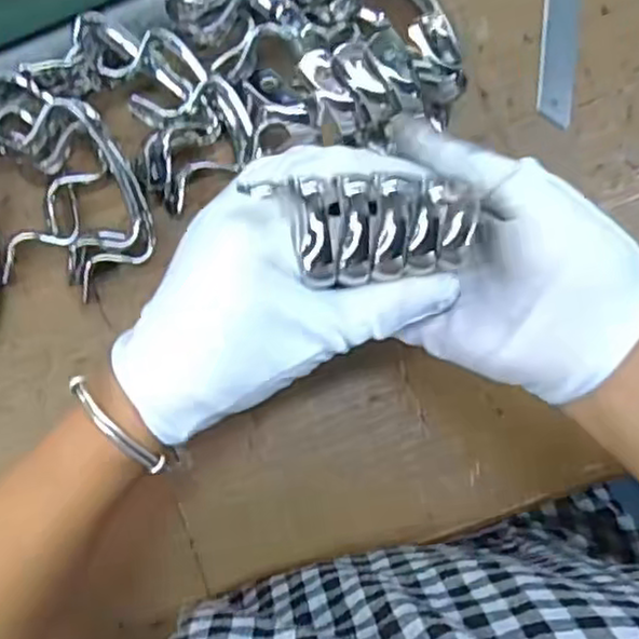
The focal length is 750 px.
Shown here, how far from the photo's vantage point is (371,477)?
1.370 feet

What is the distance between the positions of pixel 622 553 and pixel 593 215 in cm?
22.7

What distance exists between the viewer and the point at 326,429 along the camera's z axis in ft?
1.367

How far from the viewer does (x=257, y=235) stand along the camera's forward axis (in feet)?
0.890

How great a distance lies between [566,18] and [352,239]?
0.249 m

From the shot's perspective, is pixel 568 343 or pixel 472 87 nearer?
pixel 568 343

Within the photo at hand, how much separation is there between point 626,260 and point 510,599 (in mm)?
130

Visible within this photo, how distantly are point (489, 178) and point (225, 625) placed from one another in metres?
0.198

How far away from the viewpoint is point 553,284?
0.971 feet

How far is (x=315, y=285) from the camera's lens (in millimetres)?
280

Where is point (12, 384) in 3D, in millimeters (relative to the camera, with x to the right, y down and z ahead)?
(-174, 37, 408)

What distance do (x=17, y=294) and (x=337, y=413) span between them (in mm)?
193

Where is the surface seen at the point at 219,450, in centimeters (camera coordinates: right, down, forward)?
(-5.6, 7.2, 40.8)

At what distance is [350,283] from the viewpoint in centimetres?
28.3

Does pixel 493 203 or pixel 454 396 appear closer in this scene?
pixel 493 203

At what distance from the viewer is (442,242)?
29.0cm

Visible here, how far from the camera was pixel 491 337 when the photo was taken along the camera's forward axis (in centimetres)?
30.7

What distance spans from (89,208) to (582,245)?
26.3 cm

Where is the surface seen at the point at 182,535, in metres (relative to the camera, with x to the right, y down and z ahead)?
(-0.075, 0.118, 0.402)

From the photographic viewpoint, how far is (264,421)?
0.413 m
